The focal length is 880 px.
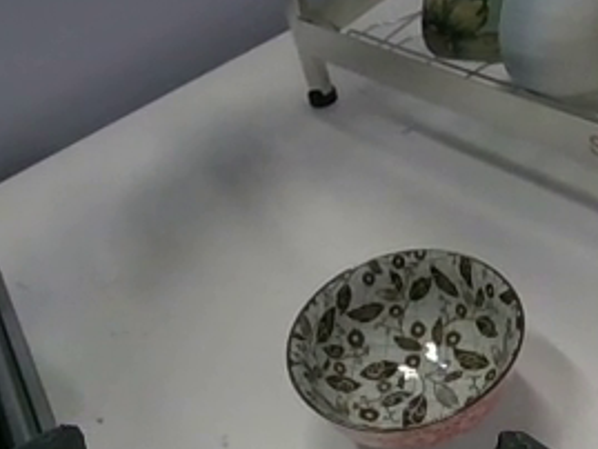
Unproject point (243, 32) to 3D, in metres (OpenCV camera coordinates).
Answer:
(-0.053, -0.180, 0.865)

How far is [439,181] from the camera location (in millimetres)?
590

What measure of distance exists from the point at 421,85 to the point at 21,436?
1.104ft

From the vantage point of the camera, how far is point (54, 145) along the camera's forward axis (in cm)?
83.3

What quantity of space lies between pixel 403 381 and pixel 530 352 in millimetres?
70

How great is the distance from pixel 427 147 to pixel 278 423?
0.797 feet

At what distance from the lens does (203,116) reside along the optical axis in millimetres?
744

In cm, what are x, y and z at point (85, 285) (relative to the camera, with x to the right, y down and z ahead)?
(-15.0, 4.4, 61.7)

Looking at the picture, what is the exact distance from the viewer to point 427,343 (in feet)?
1.518

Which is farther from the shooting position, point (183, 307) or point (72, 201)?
point (72, 201)

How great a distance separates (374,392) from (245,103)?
0.353m

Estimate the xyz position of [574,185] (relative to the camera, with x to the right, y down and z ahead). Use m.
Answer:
(0.171, -0.023, 0.547)

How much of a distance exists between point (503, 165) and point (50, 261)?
33.3 cm

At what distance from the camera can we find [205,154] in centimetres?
70.0

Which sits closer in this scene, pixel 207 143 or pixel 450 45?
pixel 450 45

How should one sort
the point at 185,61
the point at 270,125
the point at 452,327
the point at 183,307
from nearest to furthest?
the point at 452,327
the point at 183,307
the point at 270,125
the point at 185,61

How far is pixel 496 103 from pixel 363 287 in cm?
14.9

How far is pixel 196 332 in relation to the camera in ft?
1.798

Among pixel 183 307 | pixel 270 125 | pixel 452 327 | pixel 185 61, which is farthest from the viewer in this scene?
pixel 185 61

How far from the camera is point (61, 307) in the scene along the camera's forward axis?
607 mm

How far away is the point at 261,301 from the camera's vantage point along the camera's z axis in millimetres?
551

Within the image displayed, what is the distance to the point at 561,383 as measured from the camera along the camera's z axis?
43.7 centimetres
